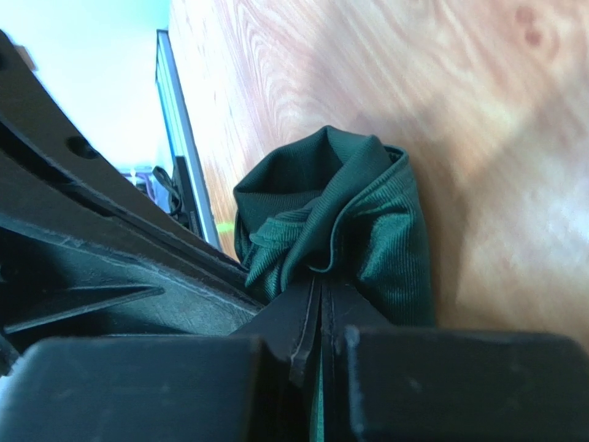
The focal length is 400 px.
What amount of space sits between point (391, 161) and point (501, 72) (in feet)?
0.123

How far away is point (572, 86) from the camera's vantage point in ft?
0.232

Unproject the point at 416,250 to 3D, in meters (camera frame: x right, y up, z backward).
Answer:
(0.032, -0.008, -0.100)

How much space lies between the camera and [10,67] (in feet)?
0.398

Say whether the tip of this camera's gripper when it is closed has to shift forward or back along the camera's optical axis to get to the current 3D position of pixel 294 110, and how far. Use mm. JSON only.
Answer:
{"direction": "forward", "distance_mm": 35}

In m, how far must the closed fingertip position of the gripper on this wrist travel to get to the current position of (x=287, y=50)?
0.104

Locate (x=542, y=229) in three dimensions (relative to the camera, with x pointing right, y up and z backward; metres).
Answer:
(0.052, -0.002, -0.079)

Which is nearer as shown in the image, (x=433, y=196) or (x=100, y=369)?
(x=100, y=369)

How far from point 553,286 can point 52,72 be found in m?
0.641

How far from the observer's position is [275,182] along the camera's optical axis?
130 mm

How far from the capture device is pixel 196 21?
351 mm

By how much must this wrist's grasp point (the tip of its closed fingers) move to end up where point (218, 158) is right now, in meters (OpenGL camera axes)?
(-0.071, 0.067, -0.174)

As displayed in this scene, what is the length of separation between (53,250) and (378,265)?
0.308 ft

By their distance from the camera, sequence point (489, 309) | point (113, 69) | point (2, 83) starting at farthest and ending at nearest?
point (113, 69), point (2, 83), point (489, 309)

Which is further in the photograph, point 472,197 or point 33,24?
point 33,24

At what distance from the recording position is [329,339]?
0.073 meters

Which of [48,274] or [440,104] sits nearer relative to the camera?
[440,104]

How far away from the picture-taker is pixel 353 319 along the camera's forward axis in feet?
0.280

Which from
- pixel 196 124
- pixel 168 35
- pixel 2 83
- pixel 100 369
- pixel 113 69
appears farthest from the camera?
pixel 113 69

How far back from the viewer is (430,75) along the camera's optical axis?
0.340 ft

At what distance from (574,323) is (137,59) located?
61.1 cm

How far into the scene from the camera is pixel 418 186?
11.2cm

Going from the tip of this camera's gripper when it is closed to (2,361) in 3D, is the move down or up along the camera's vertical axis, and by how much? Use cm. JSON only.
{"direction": "down", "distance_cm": 2.9}

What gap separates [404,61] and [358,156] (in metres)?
0.035

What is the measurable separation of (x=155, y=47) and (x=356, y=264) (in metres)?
0.552

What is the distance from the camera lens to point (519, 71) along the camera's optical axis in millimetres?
80

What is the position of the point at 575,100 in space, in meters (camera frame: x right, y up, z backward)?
(0.053, 0.023, -0.070)
